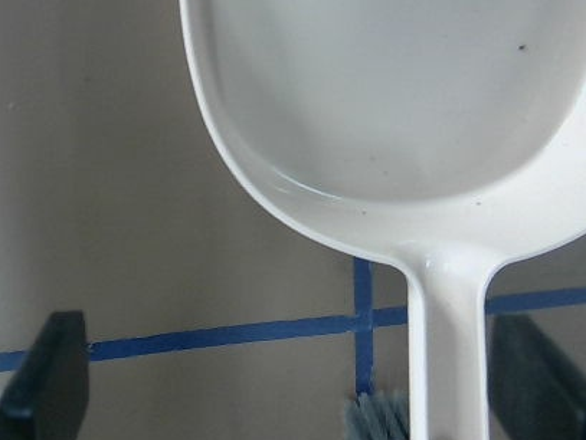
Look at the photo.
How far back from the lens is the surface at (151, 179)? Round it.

32 centimetres.

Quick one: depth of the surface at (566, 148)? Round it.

34 centimetres.

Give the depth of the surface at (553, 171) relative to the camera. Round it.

34 centimetres.

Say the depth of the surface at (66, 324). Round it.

13 centimetres.

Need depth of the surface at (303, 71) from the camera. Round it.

32 centimetres.

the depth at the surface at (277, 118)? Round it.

32 centimetres.

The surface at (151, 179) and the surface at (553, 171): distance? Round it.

20 centimetres.

